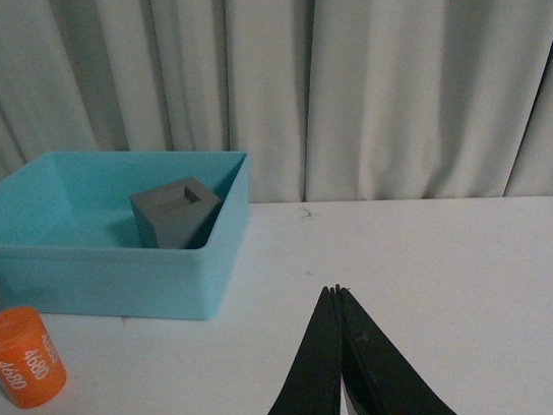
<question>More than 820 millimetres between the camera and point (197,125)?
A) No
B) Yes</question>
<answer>A)</answer>
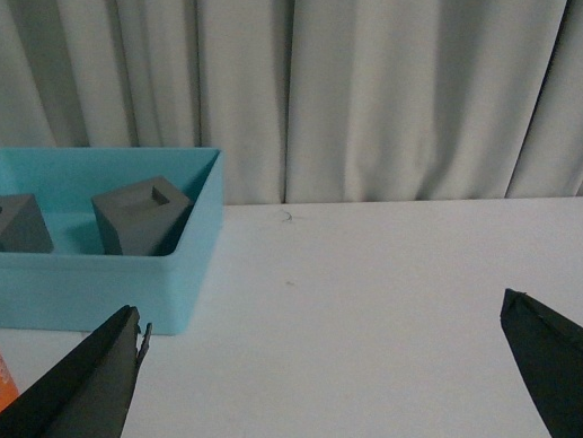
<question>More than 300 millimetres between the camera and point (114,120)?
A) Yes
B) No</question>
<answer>A)</answer>
